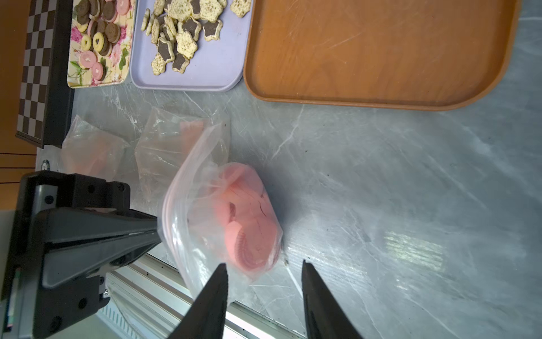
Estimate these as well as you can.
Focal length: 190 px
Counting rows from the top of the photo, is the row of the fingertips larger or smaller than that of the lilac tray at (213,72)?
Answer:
Larger
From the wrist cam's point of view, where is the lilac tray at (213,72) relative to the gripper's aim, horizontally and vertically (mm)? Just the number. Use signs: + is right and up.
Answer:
(-72, 78)
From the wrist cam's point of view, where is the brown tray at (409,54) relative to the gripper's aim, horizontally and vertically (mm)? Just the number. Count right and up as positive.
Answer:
(126, 95)
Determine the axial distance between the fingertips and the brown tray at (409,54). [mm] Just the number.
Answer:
129
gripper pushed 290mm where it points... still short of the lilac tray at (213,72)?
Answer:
No
